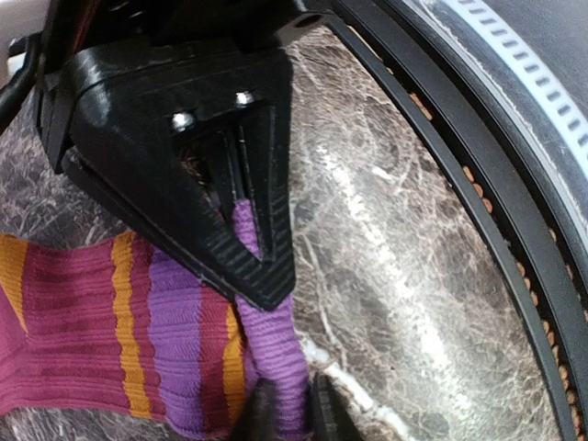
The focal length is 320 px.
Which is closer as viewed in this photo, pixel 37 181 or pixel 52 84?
pixel 52 84

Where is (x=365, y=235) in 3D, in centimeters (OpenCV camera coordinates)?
(3.1, 0.5, 12.1)

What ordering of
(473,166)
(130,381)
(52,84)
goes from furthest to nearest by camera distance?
(473,166), (130,381), (52,84)

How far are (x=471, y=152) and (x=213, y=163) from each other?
115 mm

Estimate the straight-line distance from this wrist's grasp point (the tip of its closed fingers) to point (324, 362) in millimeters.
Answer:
20

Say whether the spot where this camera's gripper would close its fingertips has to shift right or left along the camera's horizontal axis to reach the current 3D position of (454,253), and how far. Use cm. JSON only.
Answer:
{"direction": "right", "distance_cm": 6.7}

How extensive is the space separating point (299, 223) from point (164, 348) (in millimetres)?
69

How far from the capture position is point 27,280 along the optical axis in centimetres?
10.7

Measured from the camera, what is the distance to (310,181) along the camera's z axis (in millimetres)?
128

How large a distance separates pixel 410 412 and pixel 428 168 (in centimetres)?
10.2

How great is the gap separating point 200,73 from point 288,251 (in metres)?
0.059

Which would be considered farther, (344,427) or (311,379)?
(311,379)

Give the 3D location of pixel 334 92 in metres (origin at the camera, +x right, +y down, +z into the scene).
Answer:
(0.023, -0.061, 0.140)

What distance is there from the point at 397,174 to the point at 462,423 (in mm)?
110

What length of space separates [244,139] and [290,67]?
0.091 feet

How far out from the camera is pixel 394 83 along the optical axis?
14.0 centimetres

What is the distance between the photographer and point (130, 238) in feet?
0.390

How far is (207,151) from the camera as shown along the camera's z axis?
11.3 cm

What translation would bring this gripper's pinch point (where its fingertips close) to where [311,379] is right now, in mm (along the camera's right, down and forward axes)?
(7, 4, 13)

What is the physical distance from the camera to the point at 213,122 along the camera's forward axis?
0.260ft

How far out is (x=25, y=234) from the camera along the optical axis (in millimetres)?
129

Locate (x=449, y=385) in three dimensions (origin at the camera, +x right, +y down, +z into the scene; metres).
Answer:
(0.065, 0.065, 0.103)

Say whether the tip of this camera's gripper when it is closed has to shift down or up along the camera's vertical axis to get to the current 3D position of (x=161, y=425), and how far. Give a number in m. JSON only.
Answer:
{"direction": "down", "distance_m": 0.029}

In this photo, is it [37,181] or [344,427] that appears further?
[37,181]

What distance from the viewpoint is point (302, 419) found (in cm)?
8.6

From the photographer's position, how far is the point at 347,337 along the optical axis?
0.364ft

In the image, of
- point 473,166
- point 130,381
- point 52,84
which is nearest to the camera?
point 52,84
